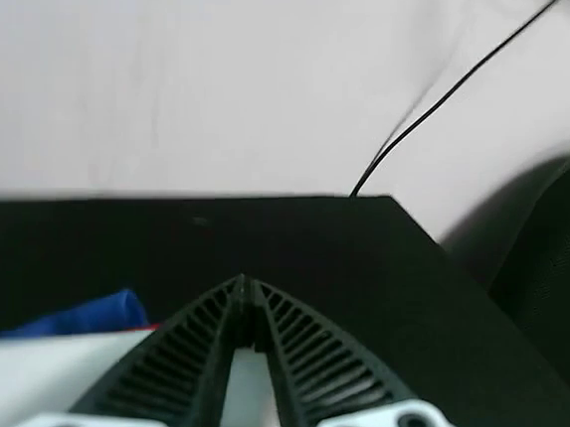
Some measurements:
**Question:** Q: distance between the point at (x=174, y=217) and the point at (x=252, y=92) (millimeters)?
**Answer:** 101 millimeters.

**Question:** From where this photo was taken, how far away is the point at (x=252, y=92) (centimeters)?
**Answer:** 30.0 centimeters.

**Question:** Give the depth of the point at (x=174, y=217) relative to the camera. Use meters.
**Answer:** 0.313 meters.

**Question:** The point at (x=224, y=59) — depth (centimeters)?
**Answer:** 27.8 centimeters.

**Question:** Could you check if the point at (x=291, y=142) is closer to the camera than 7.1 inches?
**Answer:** No.

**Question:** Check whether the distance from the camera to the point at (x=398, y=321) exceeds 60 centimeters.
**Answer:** No.

